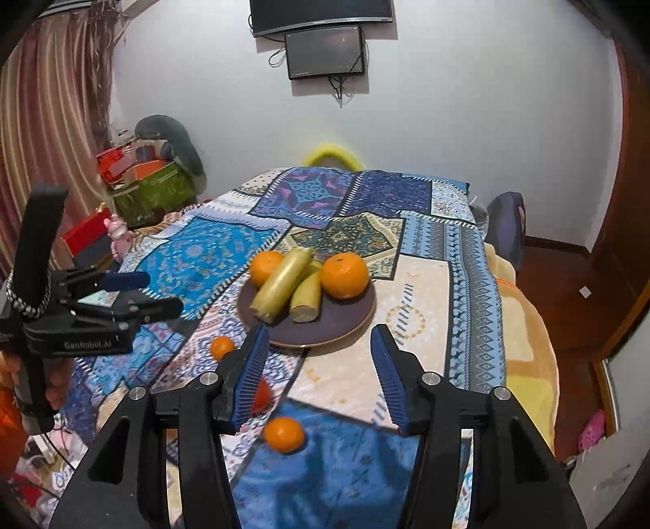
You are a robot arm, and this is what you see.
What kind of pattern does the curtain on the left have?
Vertical stripes
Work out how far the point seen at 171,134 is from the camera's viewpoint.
Around 1225 mm
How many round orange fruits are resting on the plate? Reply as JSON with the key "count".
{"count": 2}
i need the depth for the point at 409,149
Around 1188 mm
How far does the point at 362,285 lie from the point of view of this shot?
Around 332 mm
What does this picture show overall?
A robot or hand-held gripper reaches toward a table covered in a patterned cloth, with fruit and other produce on and around a plate, in a room with pale walls.
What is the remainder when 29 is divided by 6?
The remainder is 5.
